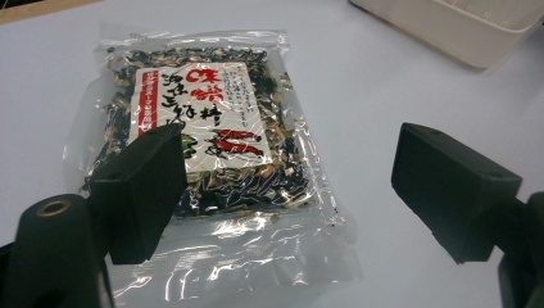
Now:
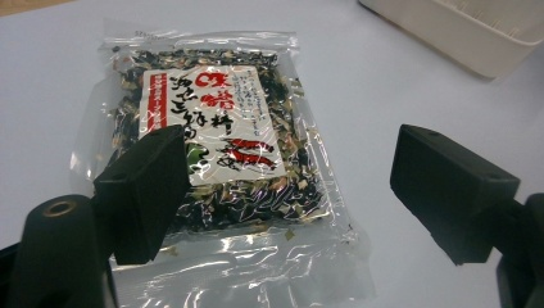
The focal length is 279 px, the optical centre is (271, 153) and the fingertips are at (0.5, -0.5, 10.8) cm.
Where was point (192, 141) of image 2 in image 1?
[182, 132]
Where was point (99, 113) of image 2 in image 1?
[92, 108]
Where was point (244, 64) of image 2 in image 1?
[234, 61]
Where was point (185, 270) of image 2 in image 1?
[171, 251]
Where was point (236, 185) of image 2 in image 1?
[224, 172]
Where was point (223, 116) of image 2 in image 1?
[212, 108]
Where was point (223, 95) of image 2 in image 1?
[213, 89]
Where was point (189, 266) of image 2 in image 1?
[175, 247]
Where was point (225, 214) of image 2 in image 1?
[212, 200]
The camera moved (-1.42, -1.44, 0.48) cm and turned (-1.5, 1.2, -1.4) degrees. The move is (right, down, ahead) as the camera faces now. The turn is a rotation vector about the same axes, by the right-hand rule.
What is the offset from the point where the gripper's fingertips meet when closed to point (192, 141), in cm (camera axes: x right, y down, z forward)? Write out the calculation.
Match in image 1: (182, 132)
Lens distortion: small
With the camera's turn undone = (182, 132) rotated by (1.5, -1.2, 1.4) degrees = (176, 122)
Parallax in y = 122 - 141 = -19 px
Pixels from centre = 122 - 153 = -31 px
Depth = (focal length * move down - pixels from centre * move ahead) / parallax = (279 * (-1.44) - (-31) * 0.48) / (-19) = (-401.76 - (-14.88)) / (-19) = -386.88 / (-19) = 20.4 cm
Right of the camera = (x - centre x) * depth / focal length = (192 - 271) * 20.4 / 279 = -5.8 cm
Down from the camera = (y - centre y) * depth / focal length = (141 - 153) * 20.4 / 279 = -0.9 cm
From the fingertips = (right, down, depth) - fingertips = (-5.8, -0.9, 20.4) - (0.5, -0.5, 10.8) = (-6.3, -0.4, 9.6) cm
If I closed now, would that point be between the fingertips? no
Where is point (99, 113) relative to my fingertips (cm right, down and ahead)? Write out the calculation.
Match in image 1: (92, 108)
Lens distortion: small
With the camera's turn undone = (92, 108) rotated by (1.5, -1.2, 1.4) degrees = (84, 95)
Parallax in y = 95 - 113 = -18 px
Pixels from centre = 95 - 153 = -58 px
Depth = (focal length * move down - pixels from centre * move ahead) / parallax = (279 * (-1.44) - (-58) * 0.48) / (-18) = (-401.76 - (-27.84)) / (-18) = -373.92 / (-18) = 20.8 cm
Right of the camera ~ -13.0 cm
Down from the camera ~ -3.0 cm
From the fingertips = (right, down, depth) - fingertips = (-13.0, -3.0, 20.8) - (0.5, -0.5, 10.8) = (-13.5, -2.5, 10.0) cm
If I closed now, would that point be between the fingertips? no
